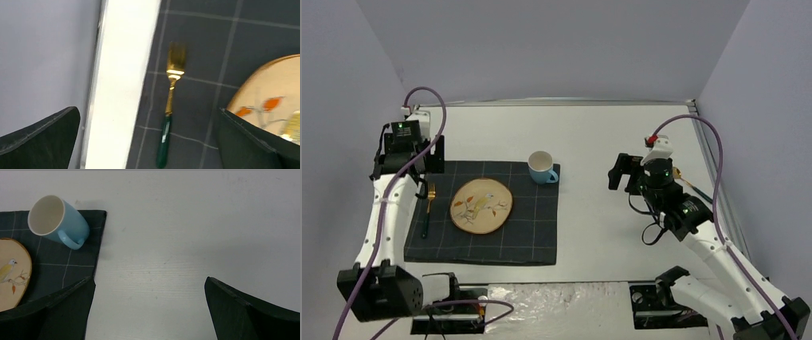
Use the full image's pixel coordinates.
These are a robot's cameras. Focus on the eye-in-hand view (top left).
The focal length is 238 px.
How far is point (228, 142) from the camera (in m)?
0.121
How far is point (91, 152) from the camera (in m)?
0.407
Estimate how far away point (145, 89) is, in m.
0.360
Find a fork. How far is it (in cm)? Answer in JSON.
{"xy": [169, 111], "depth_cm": 35.1}
